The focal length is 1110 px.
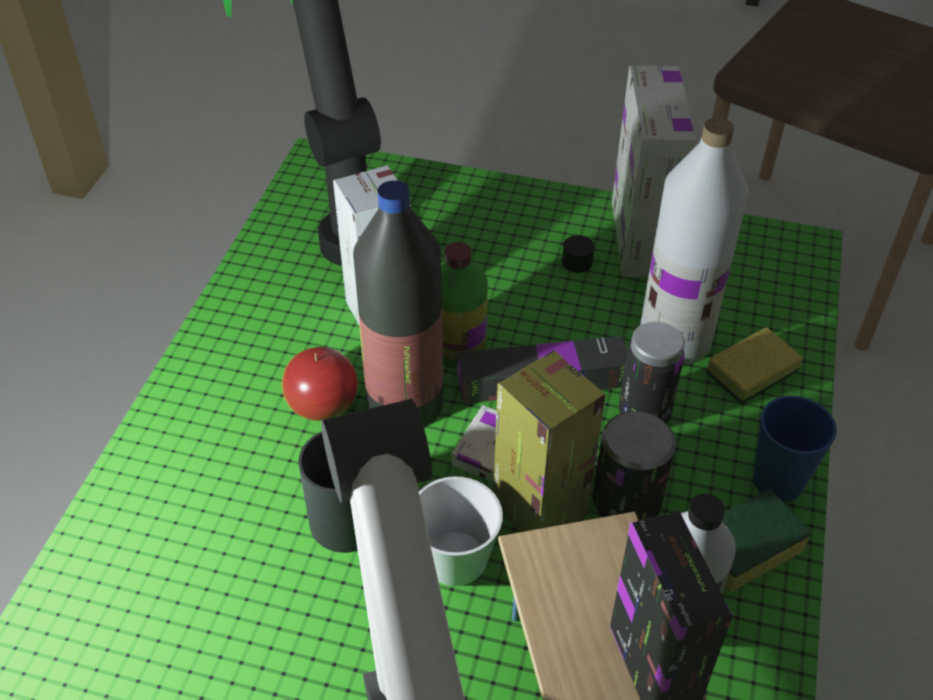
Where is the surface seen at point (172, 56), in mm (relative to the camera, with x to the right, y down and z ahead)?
(-762, -760, 2865)

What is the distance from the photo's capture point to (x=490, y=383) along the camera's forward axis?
4.113 feet

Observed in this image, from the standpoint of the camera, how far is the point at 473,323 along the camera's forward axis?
1.26 m

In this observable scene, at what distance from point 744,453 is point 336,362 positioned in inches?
18.23

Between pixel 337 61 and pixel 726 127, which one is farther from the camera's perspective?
pixel 337 61

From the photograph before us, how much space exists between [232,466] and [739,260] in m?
0.70

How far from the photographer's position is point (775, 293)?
4.593 feet

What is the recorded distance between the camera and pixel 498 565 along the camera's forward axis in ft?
3.70

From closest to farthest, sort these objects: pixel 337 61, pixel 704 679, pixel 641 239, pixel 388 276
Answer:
pixel 704 679
pixel 388 276
pixel 337 61
pixel 641 239

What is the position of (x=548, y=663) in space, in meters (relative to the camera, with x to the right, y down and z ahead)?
(0.070, 0.266, 0.942)

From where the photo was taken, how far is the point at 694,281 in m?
1.22

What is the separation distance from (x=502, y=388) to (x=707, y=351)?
1.290 ft

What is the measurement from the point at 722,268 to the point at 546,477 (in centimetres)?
33.7

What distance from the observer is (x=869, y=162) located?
2.58 m

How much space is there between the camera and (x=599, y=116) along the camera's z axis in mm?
2694

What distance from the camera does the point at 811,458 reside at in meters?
1.11

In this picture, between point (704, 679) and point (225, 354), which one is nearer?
point (704, 679)
